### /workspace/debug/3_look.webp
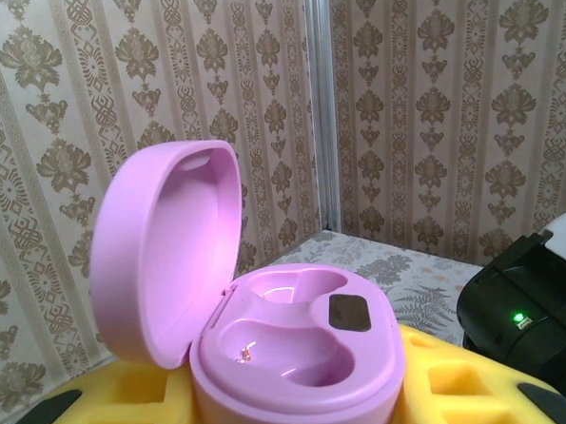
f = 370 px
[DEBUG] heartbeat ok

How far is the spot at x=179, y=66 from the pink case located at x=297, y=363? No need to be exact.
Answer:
627 millimeters
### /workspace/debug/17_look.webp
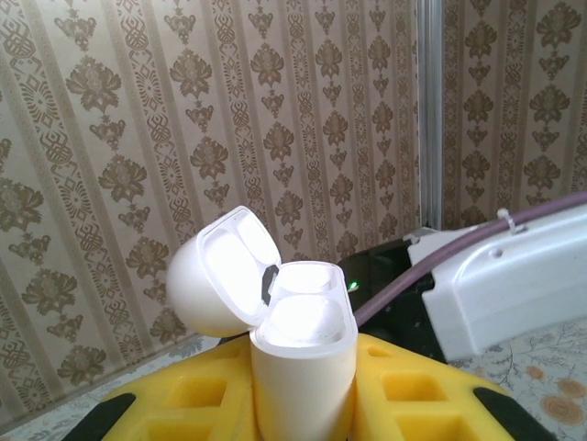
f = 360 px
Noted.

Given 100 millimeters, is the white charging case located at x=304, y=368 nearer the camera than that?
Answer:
yes
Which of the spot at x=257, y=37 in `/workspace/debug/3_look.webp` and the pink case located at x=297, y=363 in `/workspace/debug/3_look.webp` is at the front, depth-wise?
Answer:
the pink case located at x=297, y=363 in `/workspace/debug/3_look.webp`
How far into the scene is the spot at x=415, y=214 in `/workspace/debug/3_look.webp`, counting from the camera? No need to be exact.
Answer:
826 millimeters
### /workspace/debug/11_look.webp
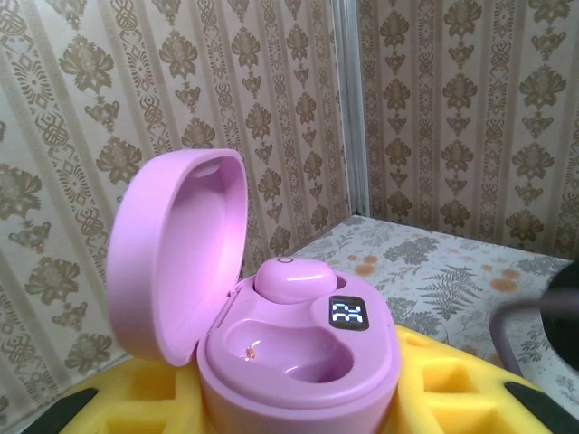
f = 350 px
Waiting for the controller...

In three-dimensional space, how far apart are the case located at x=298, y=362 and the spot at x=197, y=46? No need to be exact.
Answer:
628 millimeters
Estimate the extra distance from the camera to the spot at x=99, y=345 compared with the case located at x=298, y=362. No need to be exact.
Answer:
490 millimeters
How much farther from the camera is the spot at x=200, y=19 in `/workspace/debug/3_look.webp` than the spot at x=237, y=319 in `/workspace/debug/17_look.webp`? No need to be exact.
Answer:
560 millimeters
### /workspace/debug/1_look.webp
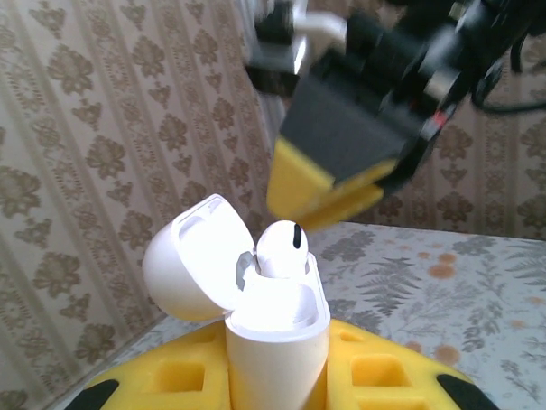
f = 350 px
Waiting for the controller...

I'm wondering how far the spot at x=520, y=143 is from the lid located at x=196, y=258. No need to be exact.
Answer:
703 millimeters
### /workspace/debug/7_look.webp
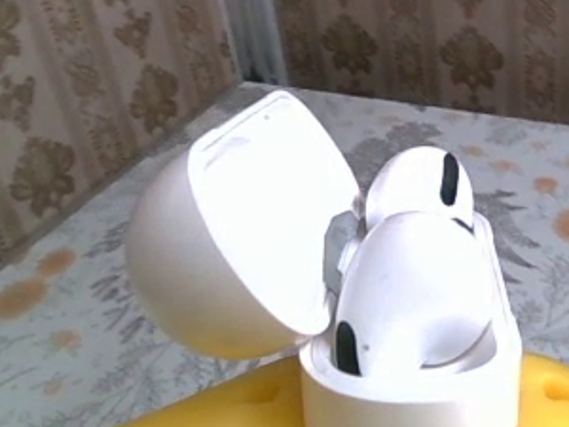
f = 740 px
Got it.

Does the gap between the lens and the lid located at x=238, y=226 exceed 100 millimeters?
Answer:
no
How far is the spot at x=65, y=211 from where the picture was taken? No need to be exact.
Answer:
685 millimeters
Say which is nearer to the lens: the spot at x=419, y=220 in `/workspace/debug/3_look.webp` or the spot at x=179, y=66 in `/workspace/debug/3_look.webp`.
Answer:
the spot at x=179, y=66 in `/workspace/debug/3_look.webp`
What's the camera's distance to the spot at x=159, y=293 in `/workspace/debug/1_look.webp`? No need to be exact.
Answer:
64 millimeters
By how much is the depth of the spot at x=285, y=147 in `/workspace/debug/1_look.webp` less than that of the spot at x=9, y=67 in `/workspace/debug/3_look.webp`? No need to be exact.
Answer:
285 millimeters
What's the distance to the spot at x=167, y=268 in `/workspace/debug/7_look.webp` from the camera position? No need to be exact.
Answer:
66 millimeters
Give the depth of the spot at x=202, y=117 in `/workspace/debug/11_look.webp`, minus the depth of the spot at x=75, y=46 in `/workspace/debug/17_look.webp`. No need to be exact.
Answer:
143 millimeters
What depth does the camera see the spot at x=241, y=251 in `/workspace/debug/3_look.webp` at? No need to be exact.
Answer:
783 millimeters
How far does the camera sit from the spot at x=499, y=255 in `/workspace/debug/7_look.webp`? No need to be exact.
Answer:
508 millimeters
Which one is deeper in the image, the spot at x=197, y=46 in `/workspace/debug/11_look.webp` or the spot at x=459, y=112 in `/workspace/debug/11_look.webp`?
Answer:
the spot at x=459, y=112 in `/workspace/debug/11_look.webp`
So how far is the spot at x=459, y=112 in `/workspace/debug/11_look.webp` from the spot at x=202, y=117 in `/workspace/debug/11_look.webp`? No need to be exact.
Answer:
515 millimeters
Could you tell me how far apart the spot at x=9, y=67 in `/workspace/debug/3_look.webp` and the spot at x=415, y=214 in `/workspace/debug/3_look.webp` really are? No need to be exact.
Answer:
753 millimeters
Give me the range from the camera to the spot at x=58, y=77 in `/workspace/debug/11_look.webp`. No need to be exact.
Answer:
460 millimeters
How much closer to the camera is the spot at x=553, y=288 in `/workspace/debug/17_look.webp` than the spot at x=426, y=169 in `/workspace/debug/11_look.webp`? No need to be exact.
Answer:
643 millimeters
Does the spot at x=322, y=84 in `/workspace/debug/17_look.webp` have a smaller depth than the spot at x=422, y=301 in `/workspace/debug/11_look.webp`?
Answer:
no
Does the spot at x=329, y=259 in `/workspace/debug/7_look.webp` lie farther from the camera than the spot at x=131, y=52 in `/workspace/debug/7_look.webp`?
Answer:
no
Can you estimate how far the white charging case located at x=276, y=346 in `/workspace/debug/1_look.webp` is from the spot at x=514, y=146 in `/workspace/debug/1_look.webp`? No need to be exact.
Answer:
704 millimeters
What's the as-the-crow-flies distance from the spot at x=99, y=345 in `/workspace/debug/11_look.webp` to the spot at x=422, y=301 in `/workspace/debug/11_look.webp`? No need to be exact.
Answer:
531 millimeters
